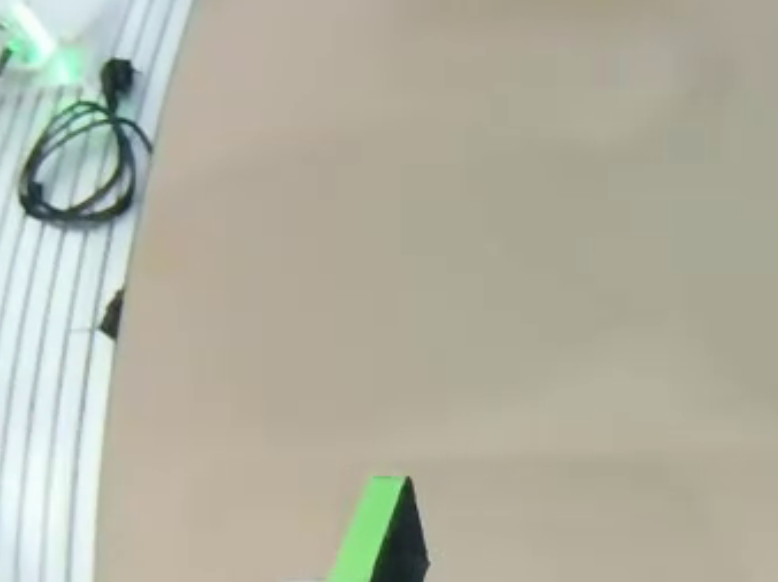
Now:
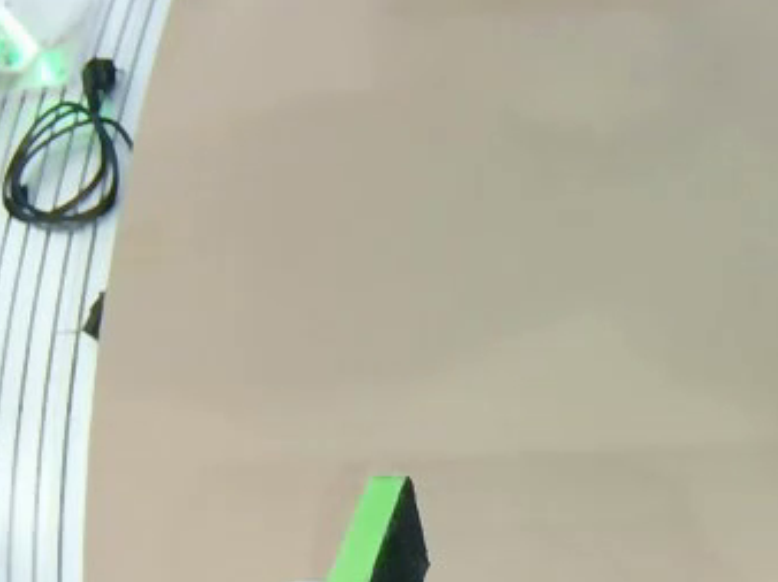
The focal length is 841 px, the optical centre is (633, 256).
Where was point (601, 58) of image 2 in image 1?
[621, 73]
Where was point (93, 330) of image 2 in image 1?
[109, 328]
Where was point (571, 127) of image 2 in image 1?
[591, 140]
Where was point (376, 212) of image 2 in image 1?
[398, 219]
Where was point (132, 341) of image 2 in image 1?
[148, 342]
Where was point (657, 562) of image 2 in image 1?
[671, 567]
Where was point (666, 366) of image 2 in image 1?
[682, 376]
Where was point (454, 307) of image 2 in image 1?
[475, 313]
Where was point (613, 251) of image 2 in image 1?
[631, 262]
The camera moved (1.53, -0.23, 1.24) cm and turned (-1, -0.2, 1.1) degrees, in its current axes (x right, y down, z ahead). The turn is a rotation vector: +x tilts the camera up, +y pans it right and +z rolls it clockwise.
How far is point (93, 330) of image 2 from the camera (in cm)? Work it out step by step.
Same point in image 1: (109, 328)
Lens distortion: too large to triangulate
Depth ≈ 64.6 cm
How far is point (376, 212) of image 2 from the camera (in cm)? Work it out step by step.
Same point in image 1: (398, 219)
Lens distortion: too large to triangulate
Depth ≈ 58.9 cm
